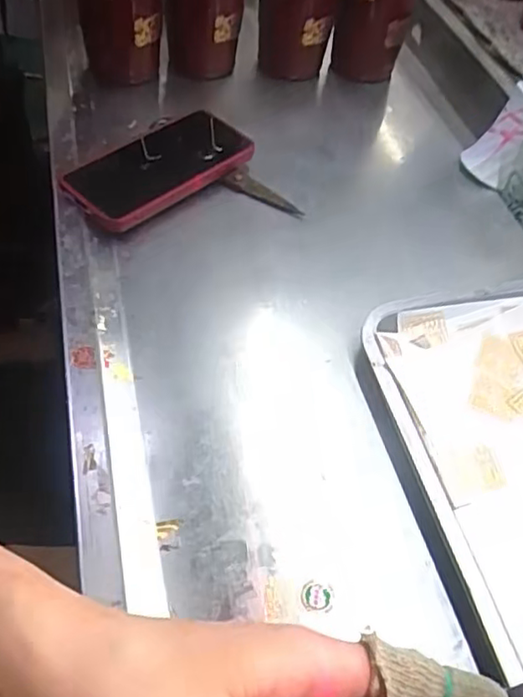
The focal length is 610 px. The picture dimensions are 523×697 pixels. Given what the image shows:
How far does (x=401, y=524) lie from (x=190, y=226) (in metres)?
0.298

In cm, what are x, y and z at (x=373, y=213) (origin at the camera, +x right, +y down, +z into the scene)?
(11.4, -13.8, 62.8)

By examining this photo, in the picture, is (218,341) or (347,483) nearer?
(347,483)

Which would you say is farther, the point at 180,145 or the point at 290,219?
the point at 180,145

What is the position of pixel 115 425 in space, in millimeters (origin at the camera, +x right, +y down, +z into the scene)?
(-94, 50, 394)

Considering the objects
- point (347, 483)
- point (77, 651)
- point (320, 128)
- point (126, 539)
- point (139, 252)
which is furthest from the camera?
point (320, 128)

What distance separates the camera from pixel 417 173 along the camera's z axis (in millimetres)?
665

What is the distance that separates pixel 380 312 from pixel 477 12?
1.999 ft

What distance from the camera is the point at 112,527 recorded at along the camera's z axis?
1.162ft

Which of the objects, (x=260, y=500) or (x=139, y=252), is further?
(x=139, y=252)

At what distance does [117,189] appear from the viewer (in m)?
0.810

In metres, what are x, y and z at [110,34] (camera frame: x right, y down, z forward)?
(-0.151, -0.312, 0.618)

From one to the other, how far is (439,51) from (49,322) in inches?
31.57

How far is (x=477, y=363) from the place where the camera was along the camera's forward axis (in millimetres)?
449

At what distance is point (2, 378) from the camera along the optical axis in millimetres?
1214

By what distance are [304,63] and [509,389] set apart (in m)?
0.485

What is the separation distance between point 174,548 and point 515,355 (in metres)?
0.286

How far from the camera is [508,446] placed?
0.414 m

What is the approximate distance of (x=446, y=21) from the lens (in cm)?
83.1

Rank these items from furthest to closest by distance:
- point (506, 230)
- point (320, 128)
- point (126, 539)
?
point (320, 128), point (506, 230), point (126, 539)

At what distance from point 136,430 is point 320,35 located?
52.3 centimetres

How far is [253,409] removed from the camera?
41.5 centimetres

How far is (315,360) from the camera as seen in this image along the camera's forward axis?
0.443 metres
